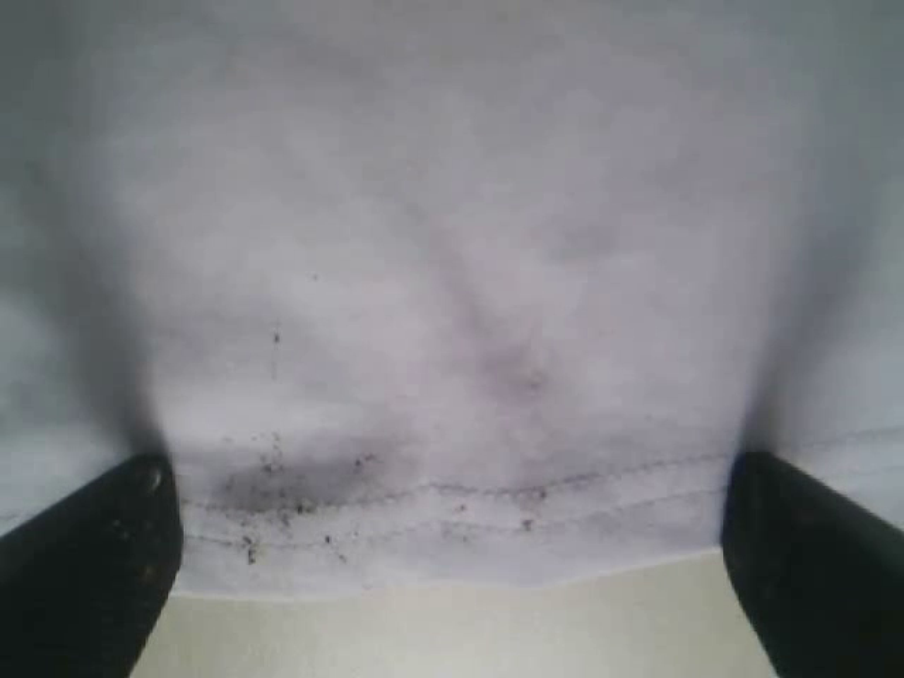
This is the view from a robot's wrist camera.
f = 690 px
sideways and vertical correction to aim the gripper at the stitched hem at (452, 524)? 1 mm to the left; 5 mm down.
Give me the range from the camera to the stitched hem at (452, 524). 124 mm.
